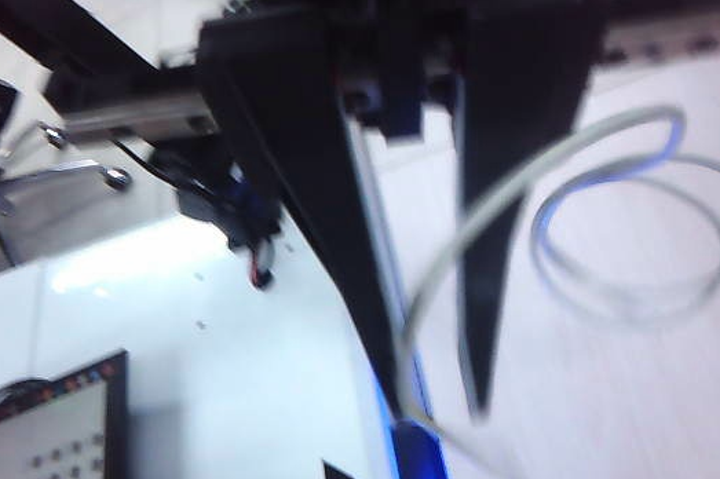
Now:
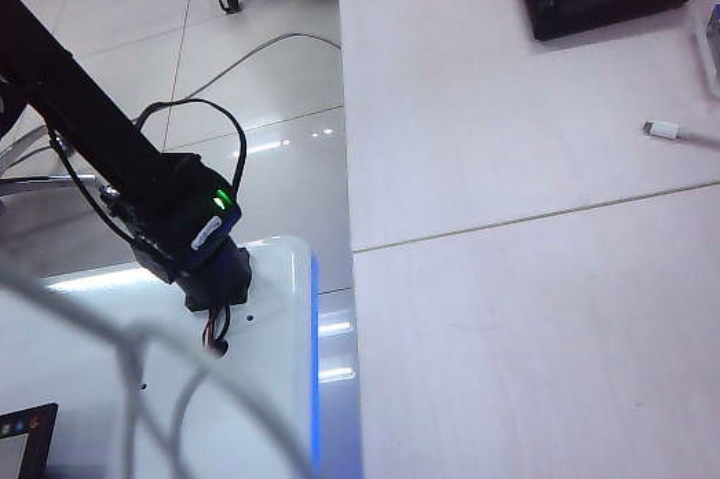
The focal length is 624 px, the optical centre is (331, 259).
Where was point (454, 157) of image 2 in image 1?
hidden
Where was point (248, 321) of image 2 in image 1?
[288, 252]
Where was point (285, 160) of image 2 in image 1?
hidden
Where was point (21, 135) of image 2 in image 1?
[17, 133]
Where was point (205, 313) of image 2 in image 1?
[245, 248]
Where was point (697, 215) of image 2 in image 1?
[705, 79]
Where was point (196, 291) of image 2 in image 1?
[235, 230]
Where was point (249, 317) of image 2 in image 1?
[288, 248]
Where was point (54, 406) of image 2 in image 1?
[124, 353]
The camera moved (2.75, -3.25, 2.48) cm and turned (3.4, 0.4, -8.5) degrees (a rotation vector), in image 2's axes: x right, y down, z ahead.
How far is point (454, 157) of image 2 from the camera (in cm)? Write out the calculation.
Match in image 1: hidden, so can't triangulate
Depth by eye ≈ 56.5 cm
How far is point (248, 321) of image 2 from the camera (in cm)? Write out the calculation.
Match in image 1: (288, 252)
Lens distortion: small
With the camera's turn undone = (288, 252) rotated by (-3.4, -0.4, 8.5) degrees = (282, 282)
Disparity in y = 282 - 321 = -39 px
Pixels from centre = 282 - 259 = 23 px
Depth = (focal length * move down - pixels from centre * move ahead) / disparity = (624 * (-3.25) - 23 * 2.48) / (-39) = (-2028 - 57.04) / (-39) = -2085.04 / (-39) = 53.5 cm
